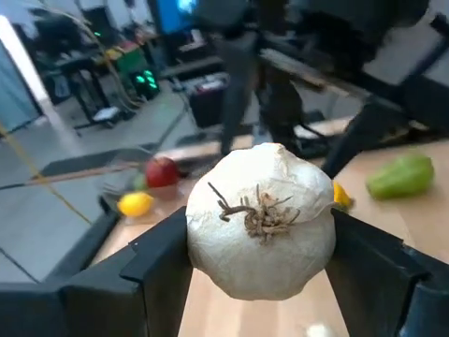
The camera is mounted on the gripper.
Prompt: Sweeping across the picture rightward, which of the red apple or the garlic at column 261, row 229 gets touched first?
Response: The red apple.

Prompt: To make the garlic's bounding box enclose the red apple as well, do you extend it on the left or right side?
Response: Left.

Prompt: If y coordinates were measured upward from the bottom edge of the photo, which of the red apple or the garlic would have the smaller y?
Response: The garlic.

Prompt: If a sonar at the camera pinged, whose echo would come back last, the lemon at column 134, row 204 or the garlic?
Response: The lemon.

Prompt: Suppose the right side of the image were blacked out. Would the lemon be hidden?
Response: No.

Prompt: Sliding the lemon straight sideways out of the frame, which way is the shorter trip, right or left?
Response: Left.

